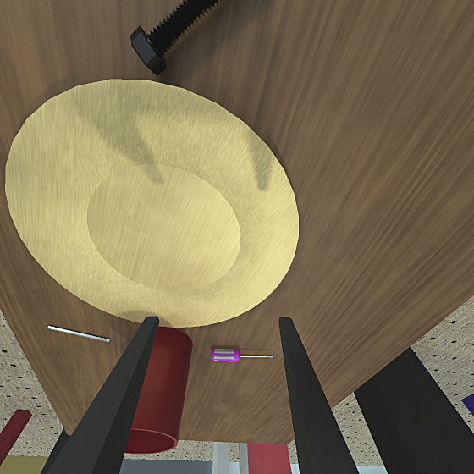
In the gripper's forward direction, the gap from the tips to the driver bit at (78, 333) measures 74 mm.
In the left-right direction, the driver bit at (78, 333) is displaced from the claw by 200 mm to the left.
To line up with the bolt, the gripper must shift left.
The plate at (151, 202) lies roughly 113 mm from the fingertips.
